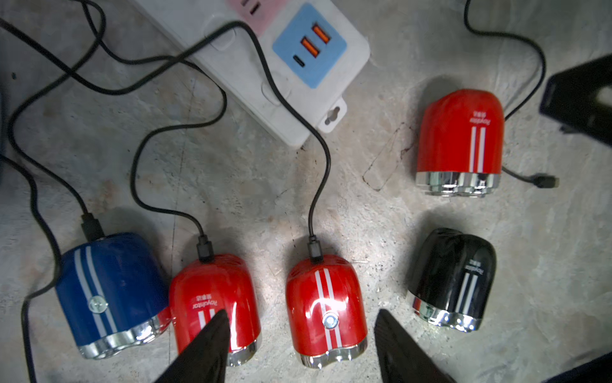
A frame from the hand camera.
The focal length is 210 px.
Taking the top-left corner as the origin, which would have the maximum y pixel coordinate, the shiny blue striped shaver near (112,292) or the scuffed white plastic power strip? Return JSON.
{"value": "the shiny blue striped shaver"}

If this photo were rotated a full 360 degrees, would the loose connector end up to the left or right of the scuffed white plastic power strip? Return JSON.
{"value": "right"}

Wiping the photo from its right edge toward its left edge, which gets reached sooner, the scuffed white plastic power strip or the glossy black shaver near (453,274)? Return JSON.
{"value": "the glossy black shaver"}

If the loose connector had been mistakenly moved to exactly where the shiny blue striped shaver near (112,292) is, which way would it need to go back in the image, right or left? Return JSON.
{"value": "right"}

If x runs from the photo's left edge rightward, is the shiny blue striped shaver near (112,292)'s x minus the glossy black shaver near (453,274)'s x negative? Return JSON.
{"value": "yes"}

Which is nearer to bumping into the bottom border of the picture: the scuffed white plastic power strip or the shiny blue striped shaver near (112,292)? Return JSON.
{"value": "the shiny blue striped shaver"}

